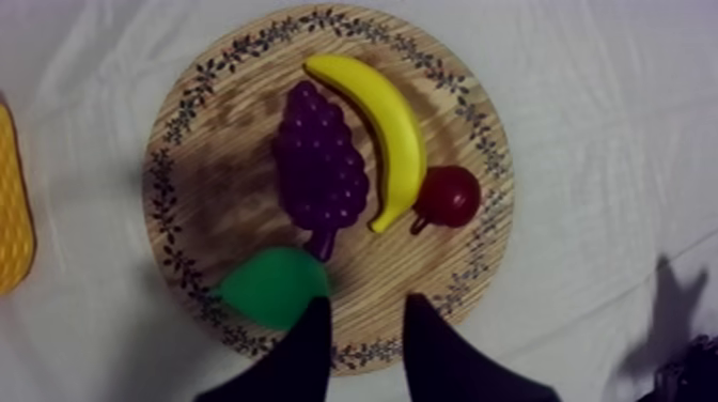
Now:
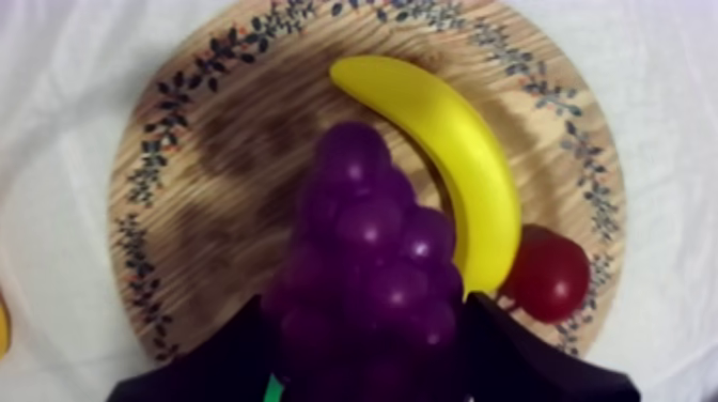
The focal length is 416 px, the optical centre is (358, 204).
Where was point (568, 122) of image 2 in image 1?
[460, 97]
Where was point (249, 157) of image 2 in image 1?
[250, 115]
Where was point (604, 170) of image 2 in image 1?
[489, 129]
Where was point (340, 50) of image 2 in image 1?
[312, 52]
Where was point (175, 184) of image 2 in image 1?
[199, 130]
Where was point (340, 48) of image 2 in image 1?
[312, 51]
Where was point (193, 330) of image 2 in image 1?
[196, 239]
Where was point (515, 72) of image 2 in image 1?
[421, 66]
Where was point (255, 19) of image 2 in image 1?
[262, 31]
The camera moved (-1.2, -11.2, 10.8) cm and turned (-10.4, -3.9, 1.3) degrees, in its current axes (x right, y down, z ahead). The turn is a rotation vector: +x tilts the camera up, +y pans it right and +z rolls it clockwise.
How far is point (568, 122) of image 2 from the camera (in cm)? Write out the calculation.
Match in image 1: (460, 97)
Lens distortion: too large to triangulate
Depth ≈ 21.7 cm
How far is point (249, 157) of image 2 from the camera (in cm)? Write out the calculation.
Match in image 1: (250, 115)
Lens distortion: small
With the camera's turn undone = (250, 115) rotated by (10.4, 3.9, -1.3) degrees = (272, 36)
Parallax in y = 36 − 157 = -121 px
Pixels from centre = 36 − 204 = -168 px
Depth = (focal length × move down − pixels from centre × move ahead) ÷ parallax = (416 × (-11.2) − (-168) × 10.8) ÷ (-121) = (-4659.2 − (-1814.4)) ÷ (-121) = -2844.8 ÷ (-121) = 23.5 cm
